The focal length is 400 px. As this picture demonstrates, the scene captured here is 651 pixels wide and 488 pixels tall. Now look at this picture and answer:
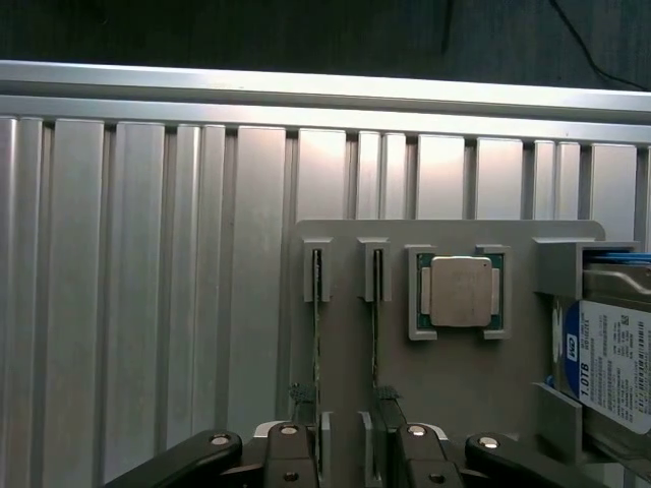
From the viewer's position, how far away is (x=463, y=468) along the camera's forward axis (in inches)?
3.60

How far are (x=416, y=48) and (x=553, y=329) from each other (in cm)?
107.5

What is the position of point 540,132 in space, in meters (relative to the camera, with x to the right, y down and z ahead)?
(0.146, -0.079, 0.269)

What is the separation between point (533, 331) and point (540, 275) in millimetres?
38

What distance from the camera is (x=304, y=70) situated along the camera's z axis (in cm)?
110.6

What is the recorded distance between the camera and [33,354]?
0.26 meters

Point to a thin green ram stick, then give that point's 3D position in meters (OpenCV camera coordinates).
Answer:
(316, 341), at (-0.005, 0.053, 0.231)

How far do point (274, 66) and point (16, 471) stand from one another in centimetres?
106.6

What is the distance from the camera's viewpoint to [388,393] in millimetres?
131

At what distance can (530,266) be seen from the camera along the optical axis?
0.26 metres

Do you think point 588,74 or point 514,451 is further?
point 588,74

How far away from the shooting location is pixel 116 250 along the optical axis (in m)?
0.26

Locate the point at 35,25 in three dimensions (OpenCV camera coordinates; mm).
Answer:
(-784, -604, 1074)

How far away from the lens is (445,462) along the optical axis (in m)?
0.09

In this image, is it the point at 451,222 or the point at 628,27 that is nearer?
the point at 451,222

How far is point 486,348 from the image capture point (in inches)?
10.20

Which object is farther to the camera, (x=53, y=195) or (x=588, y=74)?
(x=588, y=74)

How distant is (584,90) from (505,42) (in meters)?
1.06
